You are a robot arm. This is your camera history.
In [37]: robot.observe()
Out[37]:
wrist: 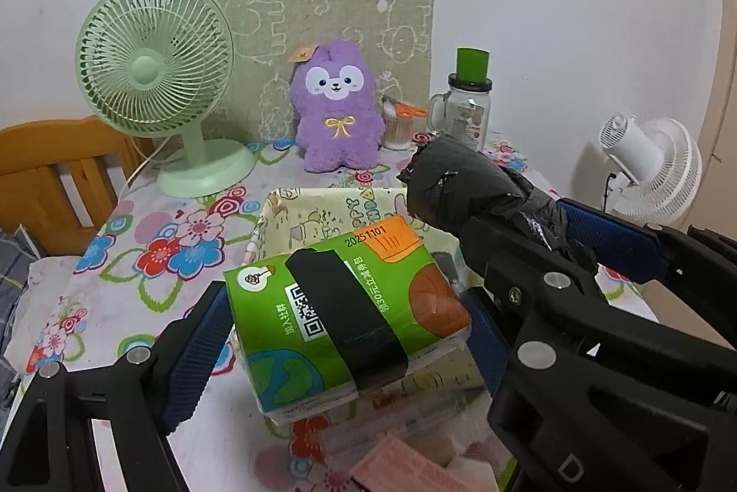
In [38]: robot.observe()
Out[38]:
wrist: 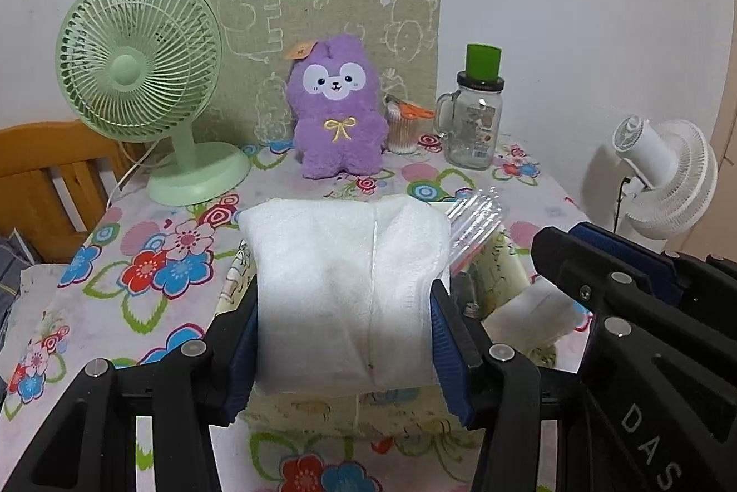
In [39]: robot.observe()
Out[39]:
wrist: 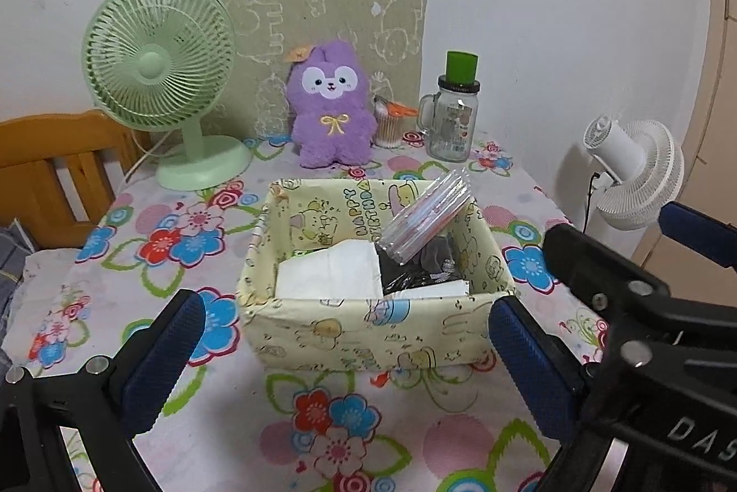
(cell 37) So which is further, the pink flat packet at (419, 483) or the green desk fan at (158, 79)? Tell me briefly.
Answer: The green desk fan is deeper.
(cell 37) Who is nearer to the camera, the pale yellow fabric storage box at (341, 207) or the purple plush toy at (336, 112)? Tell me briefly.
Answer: The pale yellow fabric storage box is nearer.
